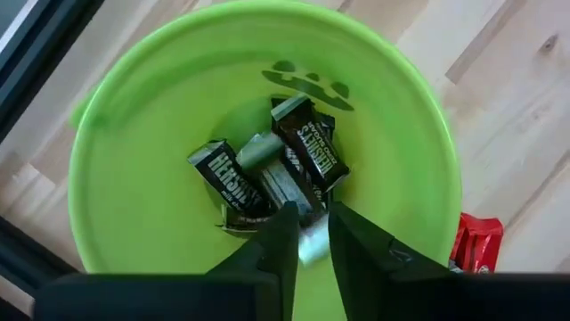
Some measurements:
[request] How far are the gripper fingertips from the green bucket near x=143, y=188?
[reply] 8.9 cm away.
